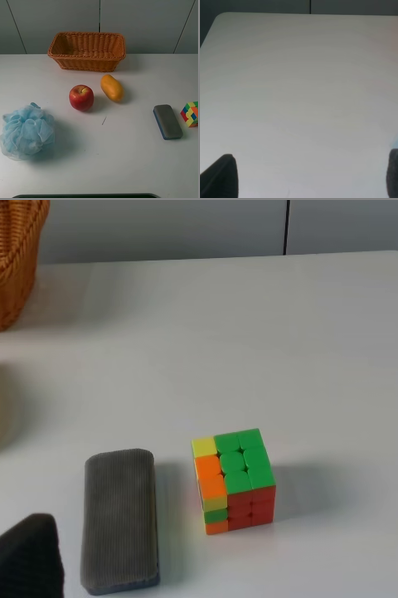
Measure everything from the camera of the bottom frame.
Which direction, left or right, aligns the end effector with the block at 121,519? Left
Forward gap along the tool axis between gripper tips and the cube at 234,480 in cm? About 18.9cm
